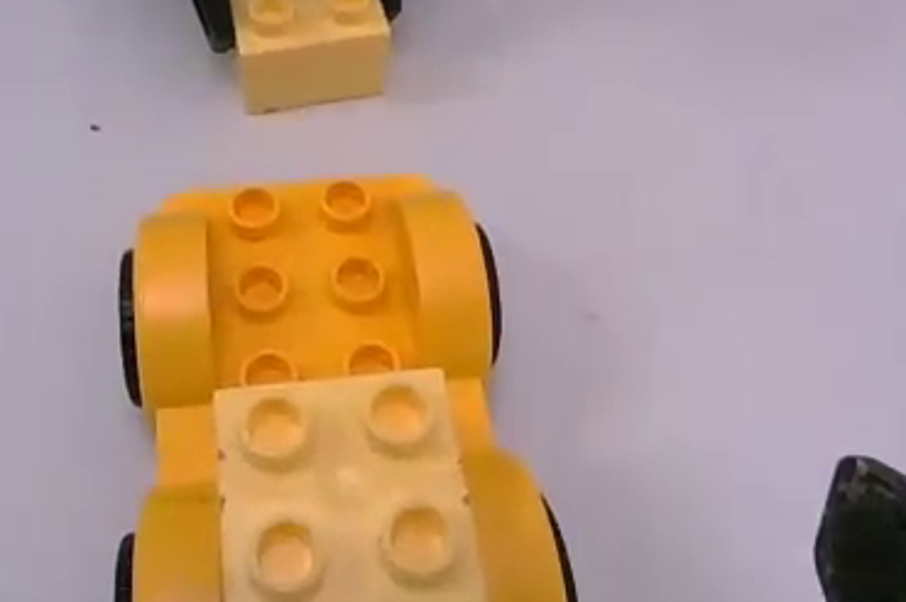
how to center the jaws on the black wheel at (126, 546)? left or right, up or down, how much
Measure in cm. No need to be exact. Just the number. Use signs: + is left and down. (+3, +3)
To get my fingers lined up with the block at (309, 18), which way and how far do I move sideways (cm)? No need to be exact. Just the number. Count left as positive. +1
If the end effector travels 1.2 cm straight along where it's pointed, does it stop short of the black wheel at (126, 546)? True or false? True.
